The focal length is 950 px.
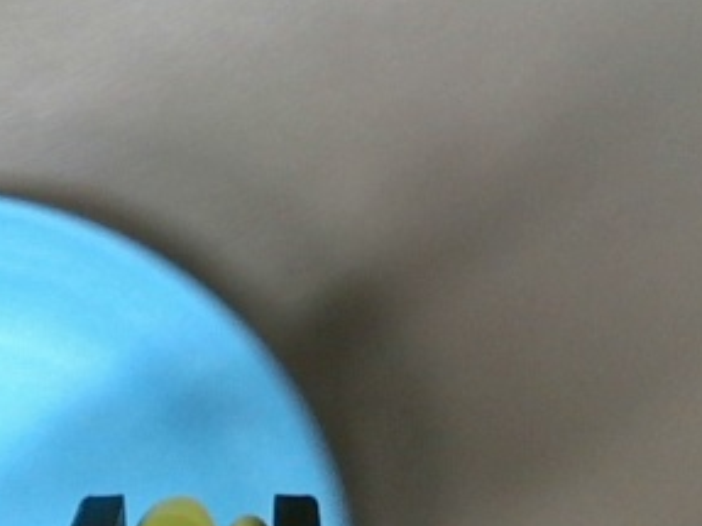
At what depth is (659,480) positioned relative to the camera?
26.3cm

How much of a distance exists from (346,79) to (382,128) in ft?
0.050

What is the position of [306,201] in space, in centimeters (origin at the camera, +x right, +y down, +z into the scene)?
(-1.1, -1.5, 23.8)

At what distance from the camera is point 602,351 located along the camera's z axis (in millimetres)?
254

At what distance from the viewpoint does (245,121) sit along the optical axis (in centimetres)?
23.2

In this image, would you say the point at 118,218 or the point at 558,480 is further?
the point at 558,480

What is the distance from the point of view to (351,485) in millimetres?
253

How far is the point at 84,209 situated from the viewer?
231 millimetres

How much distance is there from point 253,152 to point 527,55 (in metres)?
0.072

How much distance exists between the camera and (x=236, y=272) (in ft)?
0.783

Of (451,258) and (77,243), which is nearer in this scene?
(77,243)

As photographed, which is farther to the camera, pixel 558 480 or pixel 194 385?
pixel 558 480

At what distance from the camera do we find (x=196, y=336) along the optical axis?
22.5 cm

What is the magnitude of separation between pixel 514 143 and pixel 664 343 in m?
0.066

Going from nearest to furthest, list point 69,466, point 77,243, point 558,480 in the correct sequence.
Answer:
point 77,243
point 69,466
point 558,480

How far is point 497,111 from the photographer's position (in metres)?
0.239

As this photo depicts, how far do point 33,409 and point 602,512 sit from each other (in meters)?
0.151

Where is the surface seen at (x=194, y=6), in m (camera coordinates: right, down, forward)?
(-0.038, -0.063, 0.225)

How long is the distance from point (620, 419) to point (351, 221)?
88mm

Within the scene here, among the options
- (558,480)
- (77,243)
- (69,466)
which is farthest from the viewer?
(558,480)

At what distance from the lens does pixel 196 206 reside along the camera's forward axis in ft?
0.769

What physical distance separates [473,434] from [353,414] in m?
0.032

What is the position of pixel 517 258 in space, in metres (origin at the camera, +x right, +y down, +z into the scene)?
(0.042, -0.002, 0.247)
